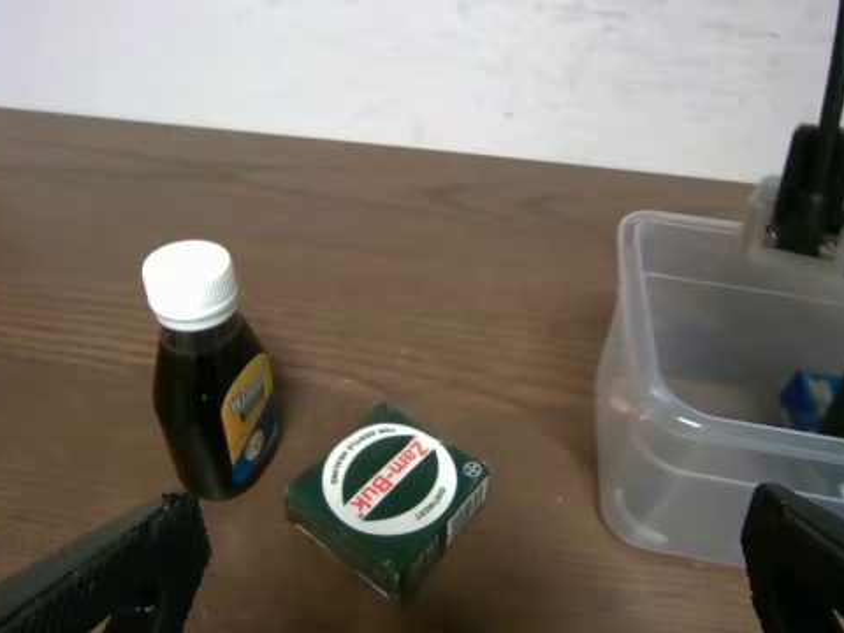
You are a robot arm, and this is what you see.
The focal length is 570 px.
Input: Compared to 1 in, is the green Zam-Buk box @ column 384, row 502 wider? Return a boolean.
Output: true
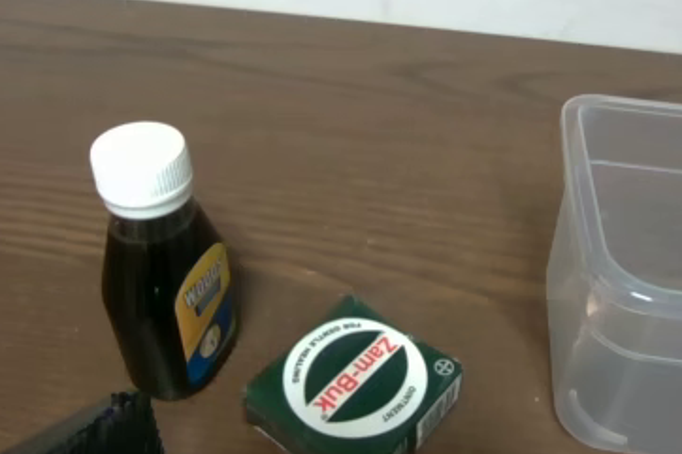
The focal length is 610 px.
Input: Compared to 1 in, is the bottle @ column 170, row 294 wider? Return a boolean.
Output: true
